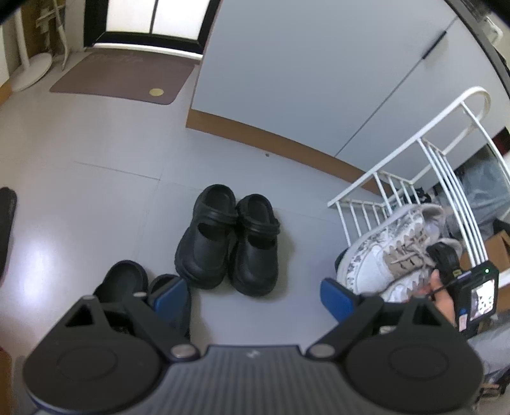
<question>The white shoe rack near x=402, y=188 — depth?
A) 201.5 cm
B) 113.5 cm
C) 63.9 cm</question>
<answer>C</answer>
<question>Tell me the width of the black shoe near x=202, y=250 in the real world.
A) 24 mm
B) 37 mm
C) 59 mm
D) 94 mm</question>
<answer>D</answer>
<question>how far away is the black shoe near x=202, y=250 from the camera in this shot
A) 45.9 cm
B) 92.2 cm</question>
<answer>A</answer>
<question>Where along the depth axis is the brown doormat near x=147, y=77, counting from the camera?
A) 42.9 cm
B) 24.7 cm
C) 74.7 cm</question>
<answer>C</answer>
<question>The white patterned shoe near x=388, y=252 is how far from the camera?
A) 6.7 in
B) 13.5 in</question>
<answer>B</answer>
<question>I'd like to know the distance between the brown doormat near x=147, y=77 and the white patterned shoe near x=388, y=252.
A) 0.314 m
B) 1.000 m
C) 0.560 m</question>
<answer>B</answer>
